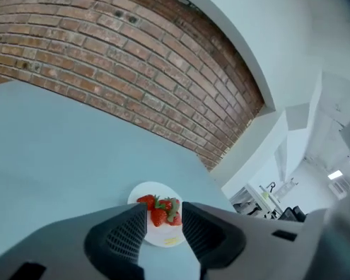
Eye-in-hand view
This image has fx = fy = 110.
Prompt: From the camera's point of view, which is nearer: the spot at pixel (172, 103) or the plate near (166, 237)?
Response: The plate near (166, 237) sits closer.

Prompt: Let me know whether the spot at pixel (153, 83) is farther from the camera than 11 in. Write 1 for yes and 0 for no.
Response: 1

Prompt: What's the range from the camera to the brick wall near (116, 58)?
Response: It's about 36.2 cm away.

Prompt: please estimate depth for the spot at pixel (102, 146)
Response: The spot at pixel (102, 146) sits about 25.5 cm away.

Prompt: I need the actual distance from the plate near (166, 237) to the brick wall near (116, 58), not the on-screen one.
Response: About 61.4 cm, straight-line.

